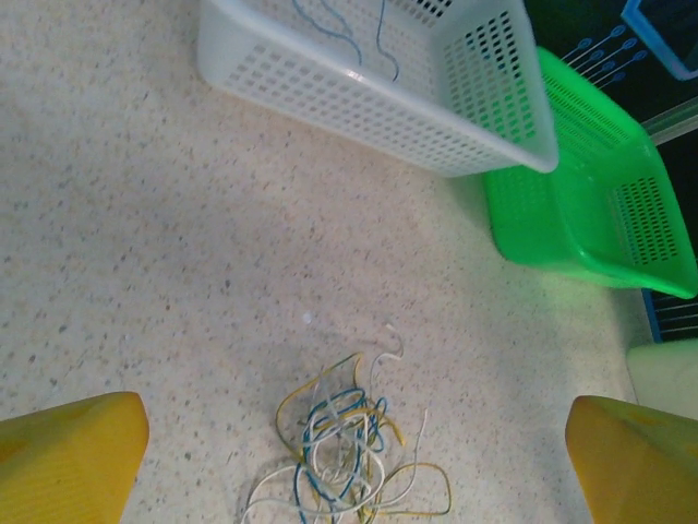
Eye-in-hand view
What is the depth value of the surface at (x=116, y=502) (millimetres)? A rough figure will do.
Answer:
84mm
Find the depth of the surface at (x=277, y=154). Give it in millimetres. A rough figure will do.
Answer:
337mm
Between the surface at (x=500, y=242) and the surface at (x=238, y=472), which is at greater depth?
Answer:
The surface at (x=500, y=242)
